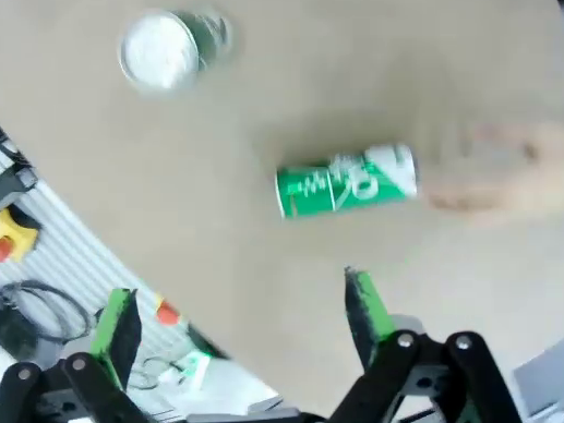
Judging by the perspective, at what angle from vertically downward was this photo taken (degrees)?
Approximately 31°.
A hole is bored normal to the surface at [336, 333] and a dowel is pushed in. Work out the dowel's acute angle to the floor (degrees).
Approximately 90°.
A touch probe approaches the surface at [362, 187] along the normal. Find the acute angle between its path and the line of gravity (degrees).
Approximately 14°.
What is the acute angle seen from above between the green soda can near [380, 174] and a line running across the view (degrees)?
Approximately 12°.
